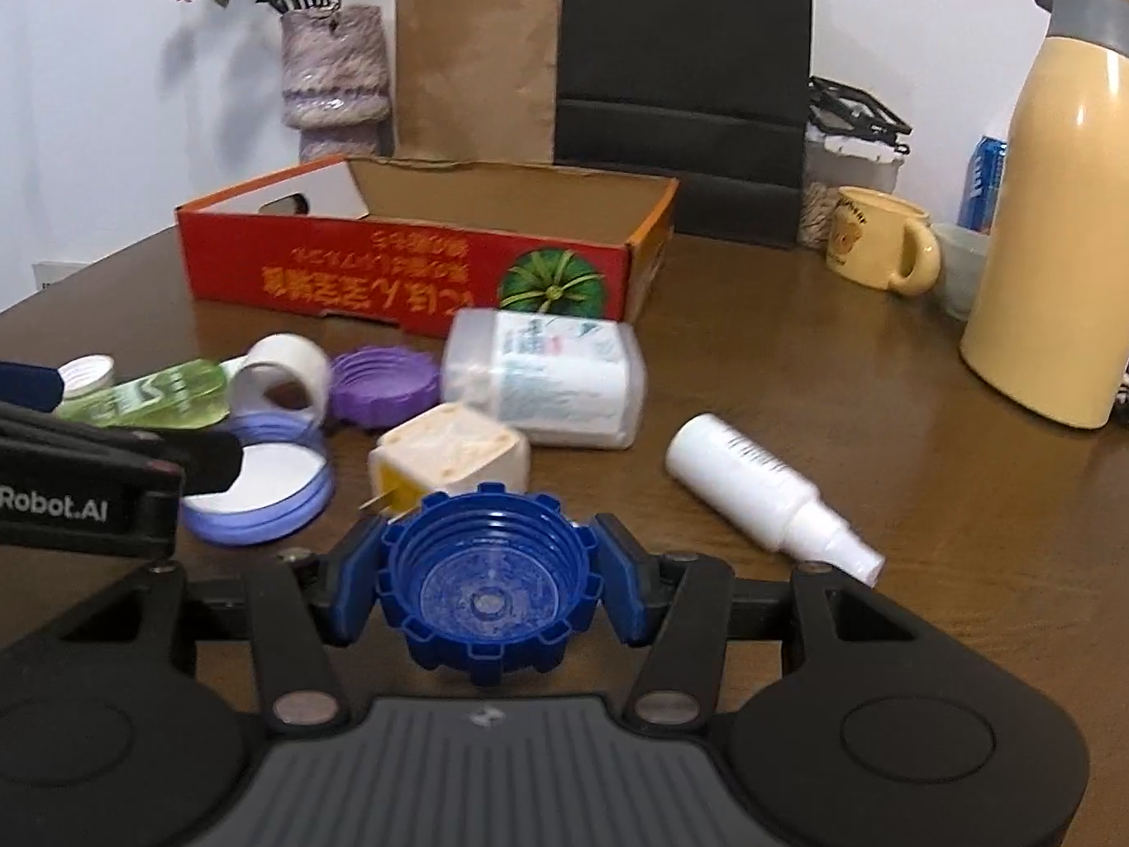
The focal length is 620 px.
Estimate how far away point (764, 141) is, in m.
0.53
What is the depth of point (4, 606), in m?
0.17
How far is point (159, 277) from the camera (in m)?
0.48
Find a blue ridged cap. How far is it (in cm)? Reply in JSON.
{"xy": [485, 578], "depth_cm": 13.4}
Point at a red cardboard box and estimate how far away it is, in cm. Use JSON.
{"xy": [407, 246], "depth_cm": 33.9}
